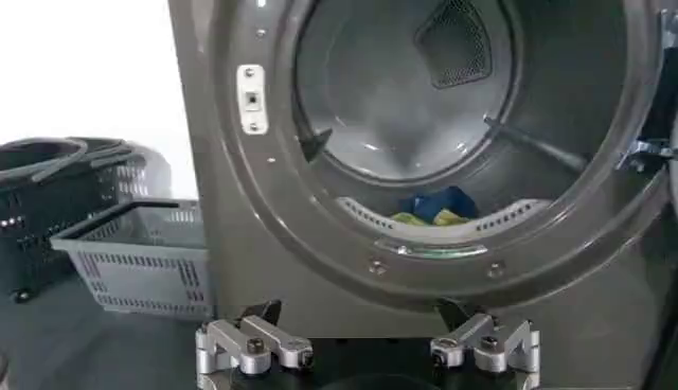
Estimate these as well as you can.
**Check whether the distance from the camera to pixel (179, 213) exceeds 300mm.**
yes

